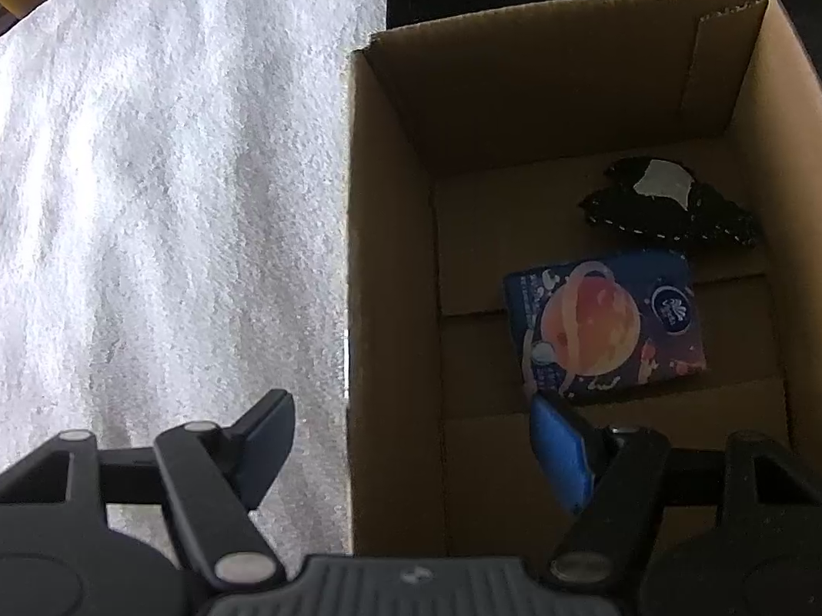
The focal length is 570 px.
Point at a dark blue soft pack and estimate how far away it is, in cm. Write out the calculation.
Position in the image: (606, 326)
Edge pixels: (592, 260), (617, 393)
Size in the image = √((617 − 592)² + (393 − 260)²) = 135 px
Physical size ≈ 4.9 cm
Depth = focal length × physical size ÷ size in the image = 570 × 4.9 ÷ 135 = 20.7 cm
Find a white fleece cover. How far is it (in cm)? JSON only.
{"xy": [105, 235], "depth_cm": 34.8}
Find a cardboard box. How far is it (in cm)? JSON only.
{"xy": [486, 121], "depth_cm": 22.3}
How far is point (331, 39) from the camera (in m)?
0.34
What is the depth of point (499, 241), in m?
0.24
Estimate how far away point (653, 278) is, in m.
0.19
